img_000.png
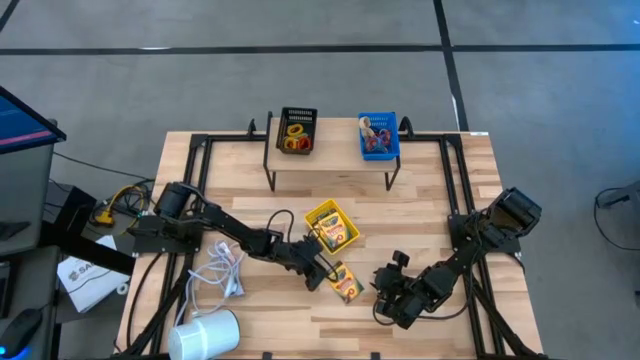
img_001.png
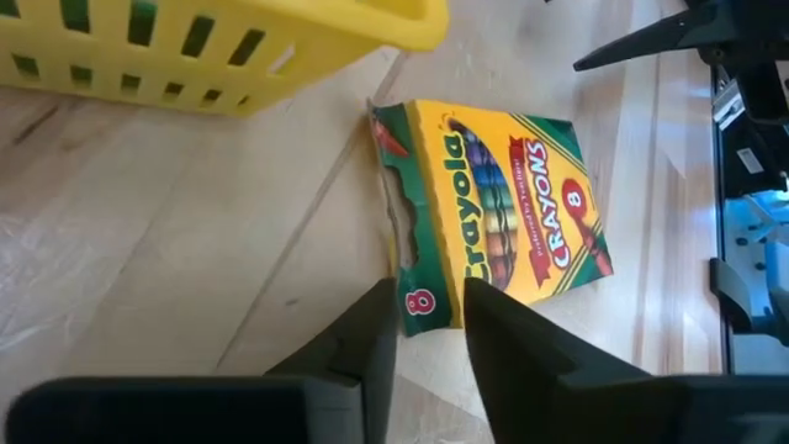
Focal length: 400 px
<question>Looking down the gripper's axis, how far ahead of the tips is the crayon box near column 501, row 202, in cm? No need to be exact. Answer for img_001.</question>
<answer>4</answer>
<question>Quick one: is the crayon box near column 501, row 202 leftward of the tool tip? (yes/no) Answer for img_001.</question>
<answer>No</answer>
